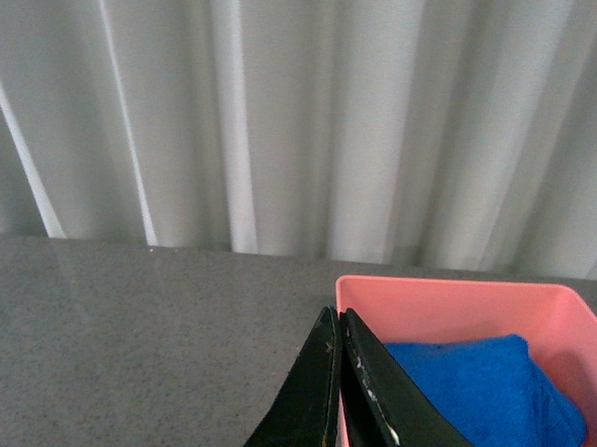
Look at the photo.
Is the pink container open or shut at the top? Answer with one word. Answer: Open
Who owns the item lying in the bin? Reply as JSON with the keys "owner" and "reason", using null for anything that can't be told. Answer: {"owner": null, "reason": "The photo doesn't show who owns it."}
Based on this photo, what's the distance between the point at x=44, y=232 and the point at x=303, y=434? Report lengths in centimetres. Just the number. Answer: 75.3
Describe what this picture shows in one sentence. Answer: A dark gripper reaches in from the bottom of the view beside a pink bin holding a blue cloth, on a dark grey speckled surface with a pale grey curtain behind.
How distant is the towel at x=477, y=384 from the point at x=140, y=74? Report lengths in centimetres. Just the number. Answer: 49.9
